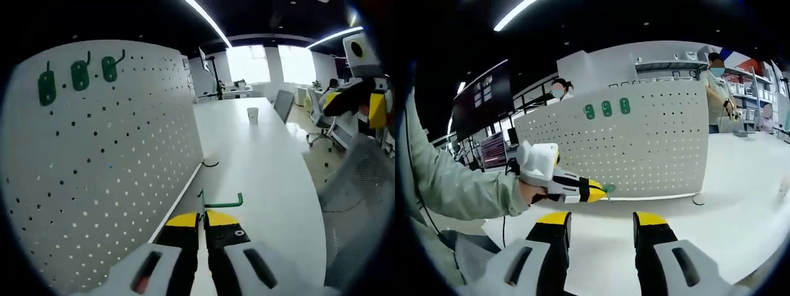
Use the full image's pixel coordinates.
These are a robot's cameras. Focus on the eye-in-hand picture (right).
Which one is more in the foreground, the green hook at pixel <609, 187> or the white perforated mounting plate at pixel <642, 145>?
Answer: Between the green hook at pixel <609, 187> and the white perforated mounting plate at pixel <642, 145>, the lens is nearest to the green hook.
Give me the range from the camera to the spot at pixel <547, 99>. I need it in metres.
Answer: The camera is separated from the spot at pixel <547, 99> by 3.643 metres.
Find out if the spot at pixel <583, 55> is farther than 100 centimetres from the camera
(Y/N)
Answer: Y
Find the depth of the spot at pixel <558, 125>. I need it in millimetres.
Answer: Measured from the camera, the spot at pixel <558, 125> is 414 millimetres away.
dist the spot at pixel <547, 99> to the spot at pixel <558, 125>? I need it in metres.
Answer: Going straight from the spot at pixel <547, 99> to the spot at pixel <558, 125> covers 3.886 metres.
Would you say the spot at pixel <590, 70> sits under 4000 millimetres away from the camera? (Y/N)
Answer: Y
